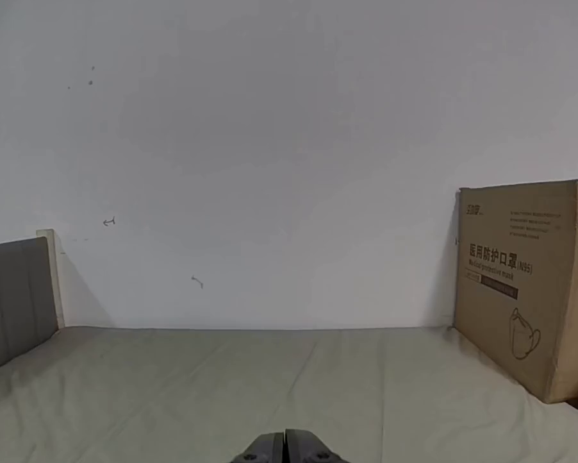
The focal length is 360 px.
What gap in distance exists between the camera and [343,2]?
114.9cm

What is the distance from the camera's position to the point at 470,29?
3.694 ft

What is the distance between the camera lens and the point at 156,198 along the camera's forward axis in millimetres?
1224

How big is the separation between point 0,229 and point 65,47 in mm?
801

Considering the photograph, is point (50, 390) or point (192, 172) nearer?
point (50, 390)

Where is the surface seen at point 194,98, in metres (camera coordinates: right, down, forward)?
(-0.324, -0.467, 1.196)

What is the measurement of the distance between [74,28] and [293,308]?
1.424m

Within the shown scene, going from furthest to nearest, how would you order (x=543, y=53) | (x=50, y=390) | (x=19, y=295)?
1. (x=543, y=53)
2. (x=19, y=295)
3. (x=50, y=390)

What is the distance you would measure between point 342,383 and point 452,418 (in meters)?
0.274

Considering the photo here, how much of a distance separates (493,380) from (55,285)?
1.497 m

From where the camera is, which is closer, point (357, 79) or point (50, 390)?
point (50, 390)

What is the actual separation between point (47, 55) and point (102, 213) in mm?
748

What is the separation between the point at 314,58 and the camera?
1.171m

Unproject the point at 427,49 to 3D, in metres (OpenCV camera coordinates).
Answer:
(0.482, -0.660, 1.147)

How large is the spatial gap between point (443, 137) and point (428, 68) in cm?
25.4

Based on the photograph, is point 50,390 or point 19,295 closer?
point 50,390

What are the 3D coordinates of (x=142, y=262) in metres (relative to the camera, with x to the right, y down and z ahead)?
(-0.526, 0.103, 1.239)

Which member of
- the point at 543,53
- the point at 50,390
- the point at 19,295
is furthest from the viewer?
the point at 543,53

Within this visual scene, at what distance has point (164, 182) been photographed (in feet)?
3.999

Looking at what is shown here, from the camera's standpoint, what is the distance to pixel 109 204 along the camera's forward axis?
1.231 m

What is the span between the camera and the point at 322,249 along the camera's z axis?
3.995 feet

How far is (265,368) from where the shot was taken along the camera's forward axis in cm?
89.2

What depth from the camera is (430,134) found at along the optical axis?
117.6 centimetres
